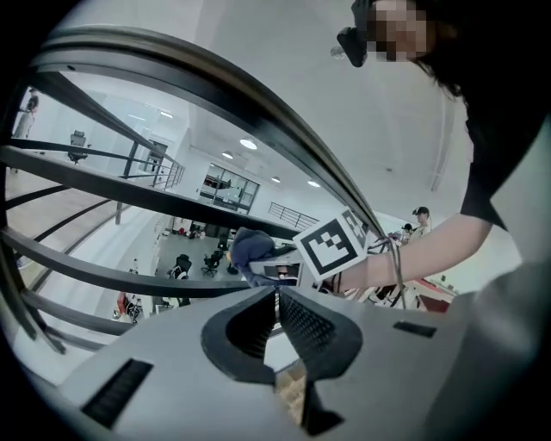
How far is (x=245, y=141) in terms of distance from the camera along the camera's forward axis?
10.497 feet

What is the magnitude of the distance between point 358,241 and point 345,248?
1.9 cm

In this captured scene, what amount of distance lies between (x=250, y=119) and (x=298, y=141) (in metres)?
0.105

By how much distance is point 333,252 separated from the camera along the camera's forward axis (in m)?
0.144

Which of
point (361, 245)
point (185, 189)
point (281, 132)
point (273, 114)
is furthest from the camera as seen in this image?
point (185, 189)

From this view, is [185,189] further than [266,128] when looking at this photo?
Yes

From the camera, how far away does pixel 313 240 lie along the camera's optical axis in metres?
0.152

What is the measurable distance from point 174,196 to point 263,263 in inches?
6.96

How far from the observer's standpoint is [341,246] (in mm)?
141

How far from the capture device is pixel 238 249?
0.719ft

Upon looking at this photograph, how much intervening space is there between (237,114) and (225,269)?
6.095 meters

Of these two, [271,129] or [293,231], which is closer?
[271,129]

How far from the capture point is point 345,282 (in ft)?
0.574

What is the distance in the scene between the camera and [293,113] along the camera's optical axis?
206 mm

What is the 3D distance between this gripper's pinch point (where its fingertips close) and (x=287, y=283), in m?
0.119

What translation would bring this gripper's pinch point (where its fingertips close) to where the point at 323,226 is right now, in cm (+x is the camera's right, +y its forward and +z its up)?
(4.7, 3.9, 4.7)

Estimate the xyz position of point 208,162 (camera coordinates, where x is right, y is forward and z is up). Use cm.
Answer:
(-362.3, 610.0, 314.1)

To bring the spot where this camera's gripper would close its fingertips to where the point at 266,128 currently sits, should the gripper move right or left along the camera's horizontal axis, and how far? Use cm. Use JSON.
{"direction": "left", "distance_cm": 2.7}

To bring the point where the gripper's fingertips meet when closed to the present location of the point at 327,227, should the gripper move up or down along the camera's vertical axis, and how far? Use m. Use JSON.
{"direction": "up", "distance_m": 0.046}

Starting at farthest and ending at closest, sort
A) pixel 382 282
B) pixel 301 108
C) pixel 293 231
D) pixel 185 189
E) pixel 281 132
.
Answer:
pixel 185 189 > pixel 301 108 > pixel 293 231 > pixel 281 132 > pixel 382 282

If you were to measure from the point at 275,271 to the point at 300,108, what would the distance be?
3.847 meters

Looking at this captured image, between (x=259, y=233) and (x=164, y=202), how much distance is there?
0.173 meters

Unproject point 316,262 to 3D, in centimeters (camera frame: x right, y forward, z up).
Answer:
(4.8, 15.0, -5.0)

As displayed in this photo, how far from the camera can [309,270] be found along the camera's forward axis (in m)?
0.161

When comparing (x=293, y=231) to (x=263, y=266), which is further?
(x=293, y=231)

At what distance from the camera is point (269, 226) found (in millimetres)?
289

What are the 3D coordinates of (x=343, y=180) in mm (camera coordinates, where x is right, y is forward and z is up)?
(208, 368, 127)
